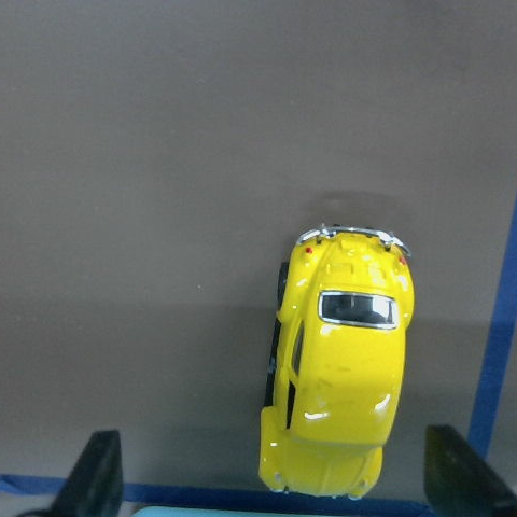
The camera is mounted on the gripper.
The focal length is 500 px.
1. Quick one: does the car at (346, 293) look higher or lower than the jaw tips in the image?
higher
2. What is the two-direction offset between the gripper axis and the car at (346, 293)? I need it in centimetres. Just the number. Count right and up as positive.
[2.6, 4.7]
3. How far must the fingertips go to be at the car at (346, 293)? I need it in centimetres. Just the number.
5.4
